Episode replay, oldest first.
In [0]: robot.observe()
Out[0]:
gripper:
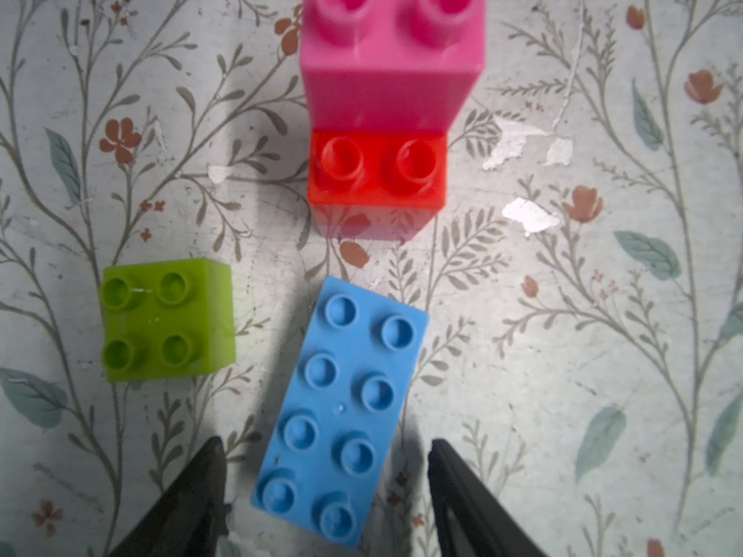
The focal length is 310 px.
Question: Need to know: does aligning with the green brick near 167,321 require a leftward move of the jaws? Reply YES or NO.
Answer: YES

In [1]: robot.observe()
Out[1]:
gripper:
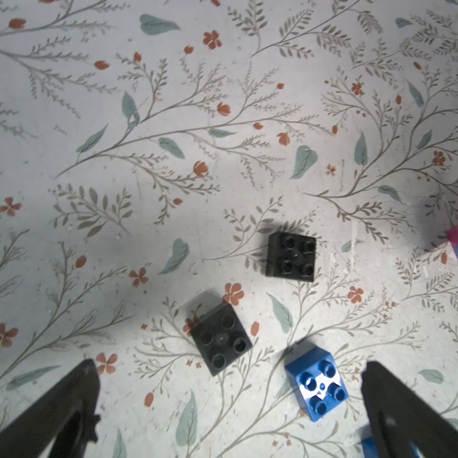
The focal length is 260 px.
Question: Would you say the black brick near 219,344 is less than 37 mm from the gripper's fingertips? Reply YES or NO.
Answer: NO

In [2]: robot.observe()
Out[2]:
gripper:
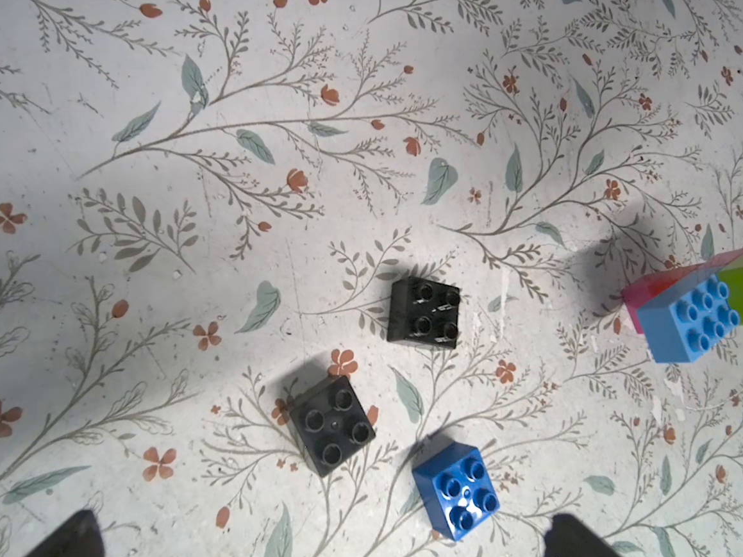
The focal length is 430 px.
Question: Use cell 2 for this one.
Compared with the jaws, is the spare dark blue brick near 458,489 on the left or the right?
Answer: right

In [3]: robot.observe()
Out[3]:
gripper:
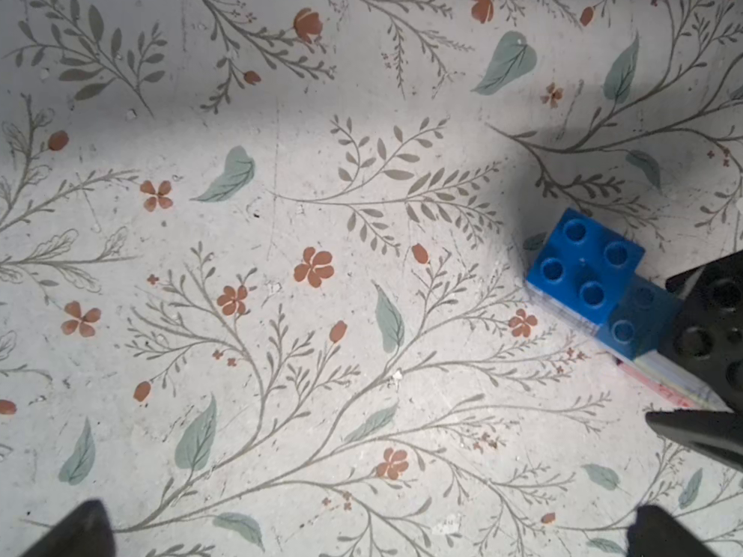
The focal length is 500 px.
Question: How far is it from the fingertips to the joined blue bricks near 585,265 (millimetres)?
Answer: 125 mm

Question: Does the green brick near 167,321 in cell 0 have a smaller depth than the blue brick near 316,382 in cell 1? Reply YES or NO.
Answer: YES

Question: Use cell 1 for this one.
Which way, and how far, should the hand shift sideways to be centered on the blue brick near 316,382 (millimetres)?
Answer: right by 53 mm

